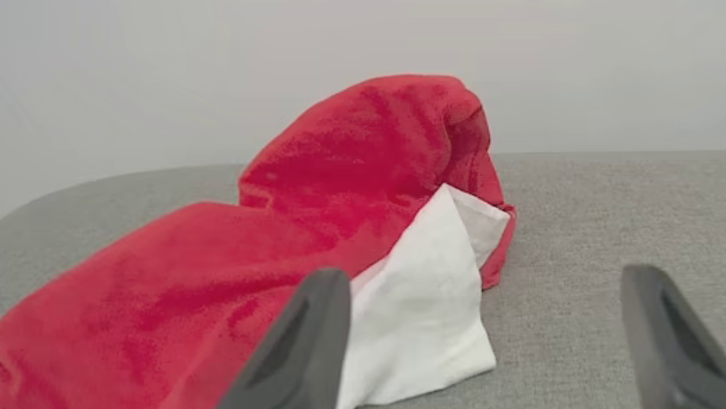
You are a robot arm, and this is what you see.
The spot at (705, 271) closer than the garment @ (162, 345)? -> No
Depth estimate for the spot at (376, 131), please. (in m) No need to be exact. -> About 0.29m from the camera.
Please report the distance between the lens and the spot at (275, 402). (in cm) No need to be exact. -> 8cm, roughly.
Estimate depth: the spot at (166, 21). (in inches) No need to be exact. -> Somewhere near 23in.
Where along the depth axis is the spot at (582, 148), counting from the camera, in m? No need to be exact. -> 0.61m.
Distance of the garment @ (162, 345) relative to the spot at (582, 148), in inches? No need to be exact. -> ~18in
